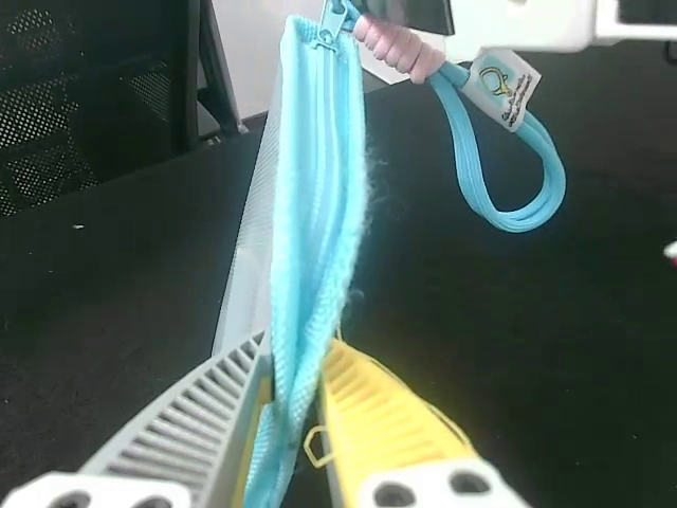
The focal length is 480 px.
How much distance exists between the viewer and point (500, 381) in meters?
0.291

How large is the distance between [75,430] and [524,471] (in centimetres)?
26.6

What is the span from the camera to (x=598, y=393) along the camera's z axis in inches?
10.95

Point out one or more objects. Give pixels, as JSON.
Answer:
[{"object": "zip slider", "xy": [335, 19]}]

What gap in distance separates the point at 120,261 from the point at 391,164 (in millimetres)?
261

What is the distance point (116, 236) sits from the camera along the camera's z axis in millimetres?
440

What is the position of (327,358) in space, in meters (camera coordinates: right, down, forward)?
(0.000, 0.026, 0.111)

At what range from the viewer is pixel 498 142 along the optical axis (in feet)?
1.524

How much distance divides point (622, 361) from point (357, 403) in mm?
263

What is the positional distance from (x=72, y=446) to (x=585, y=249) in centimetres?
37.1

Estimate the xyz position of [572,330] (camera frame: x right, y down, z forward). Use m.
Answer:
(0.157, 0.053, 0.309)

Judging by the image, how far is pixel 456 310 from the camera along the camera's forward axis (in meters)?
0.331

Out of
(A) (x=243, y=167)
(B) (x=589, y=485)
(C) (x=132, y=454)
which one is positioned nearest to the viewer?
(C) (x=132, y=454)

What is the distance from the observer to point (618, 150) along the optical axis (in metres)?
0.433

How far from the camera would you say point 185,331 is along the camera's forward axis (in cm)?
34.8

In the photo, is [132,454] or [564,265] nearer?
[132,454]

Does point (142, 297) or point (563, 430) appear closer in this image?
point (563, 430)

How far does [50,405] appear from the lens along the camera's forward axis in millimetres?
318
